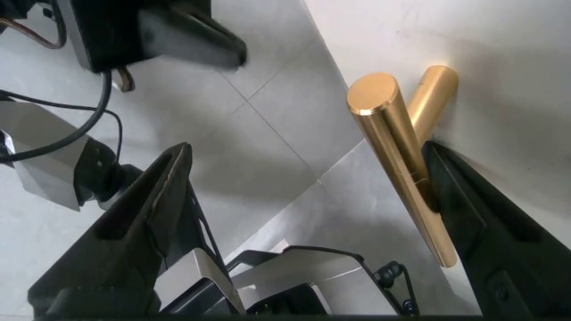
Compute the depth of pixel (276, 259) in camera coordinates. 753 millimetres
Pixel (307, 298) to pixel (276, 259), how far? 120 millimetres
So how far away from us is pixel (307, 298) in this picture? 692 millimetres
